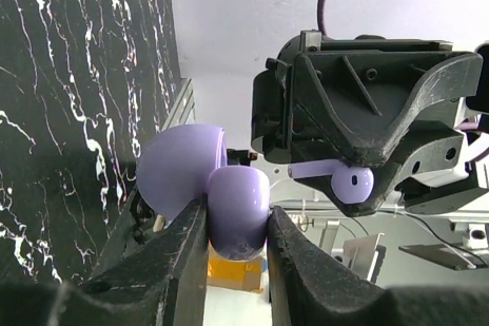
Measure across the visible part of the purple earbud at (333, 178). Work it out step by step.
True size ≈ 3.4 cm
Endpoints: (288, 167), (371, 189)
Size in the image = √((371 − 288)² + (189 − 167)²) = 86 px
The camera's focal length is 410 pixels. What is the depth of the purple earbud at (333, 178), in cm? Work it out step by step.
Distance from the camera = focal length × true size / size in the image = 410 × 3.4 / 86 = 16.2 cm
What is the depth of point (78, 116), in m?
0.371
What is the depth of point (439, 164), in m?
0.237
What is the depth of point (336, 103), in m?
0.185
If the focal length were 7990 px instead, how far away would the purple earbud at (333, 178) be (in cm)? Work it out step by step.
Distance from the camera = focal length × true size / size in the image = 7990 × 3.4 / 86 = 315.9 cm
